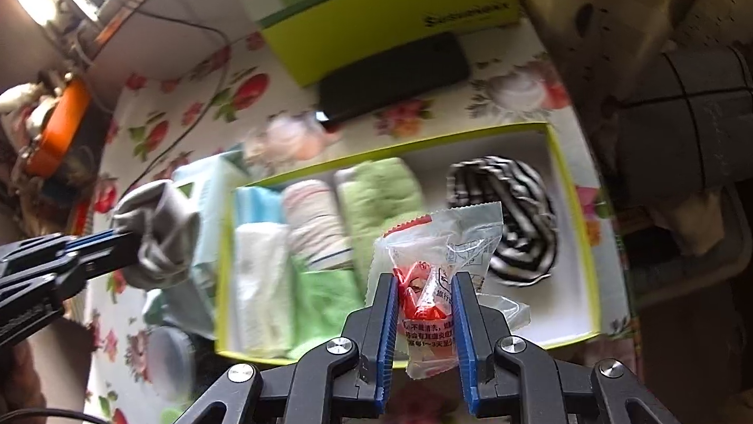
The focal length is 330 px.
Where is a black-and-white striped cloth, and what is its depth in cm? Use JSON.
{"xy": [525, 255], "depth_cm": 19.8}
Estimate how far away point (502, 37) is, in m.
0.32
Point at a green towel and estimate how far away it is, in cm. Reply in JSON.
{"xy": [382, 196], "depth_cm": 22.1}
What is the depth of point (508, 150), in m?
0.24
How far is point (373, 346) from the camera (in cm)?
8.4
